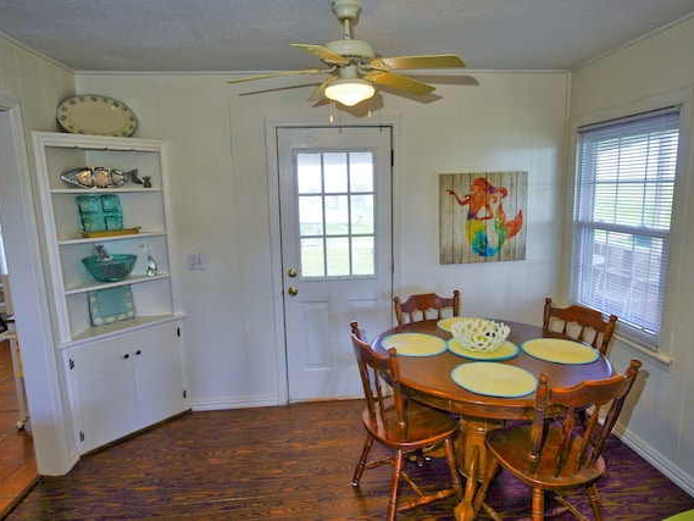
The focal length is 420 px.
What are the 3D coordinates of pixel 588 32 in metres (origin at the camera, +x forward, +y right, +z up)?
(2.23, 1.29, 1.21)

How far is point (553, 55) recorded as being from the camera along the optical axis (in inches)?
103

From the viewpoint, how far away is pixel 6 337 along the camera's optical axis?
9.34ft

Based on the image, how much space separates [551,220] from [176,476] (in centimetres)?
302

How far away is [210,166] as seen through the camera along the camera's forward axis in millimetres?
2943

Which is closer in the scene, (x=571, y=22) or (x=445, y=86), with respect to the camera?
(x=571, y=22)

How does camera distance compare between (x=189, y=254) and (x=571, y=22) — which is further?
(x=189, y=254)

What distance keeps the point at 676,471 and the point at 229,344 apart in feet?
9.19

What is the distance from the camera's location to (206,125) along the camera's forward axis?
2.90m

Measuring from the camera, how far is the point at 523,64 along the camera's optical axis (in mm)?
2786

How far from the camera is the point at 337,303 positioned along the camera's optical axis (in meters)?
3.16

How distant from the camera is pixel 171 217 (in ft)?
9.64

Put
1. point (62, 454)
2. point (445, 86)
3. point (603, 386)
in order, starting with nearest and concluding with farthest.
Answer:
point (603, 386), point (62, 454), point (445, 86)

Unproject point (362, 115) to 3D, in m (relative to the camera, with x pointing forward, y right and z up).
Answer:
(2.95, 0.11, 1.01)

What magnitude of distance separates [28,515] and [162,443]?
0.72 meters

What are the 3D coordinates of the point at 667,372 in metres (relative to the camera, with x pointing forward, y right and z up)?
(2.25, 1.73, -0.61)

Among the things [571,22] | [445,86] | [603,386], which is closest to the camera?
[603,386]

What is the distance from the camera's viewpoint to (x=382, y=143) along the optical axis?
2.99 m

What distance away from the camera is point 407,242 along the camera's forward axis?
311cm

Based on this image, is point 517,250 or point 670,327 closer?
point 670,327

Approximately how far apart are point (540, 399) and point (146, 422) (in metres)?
2.54

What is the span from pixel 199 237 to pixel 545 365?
2317mm

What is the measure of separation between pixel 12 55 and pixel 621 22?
3.09m
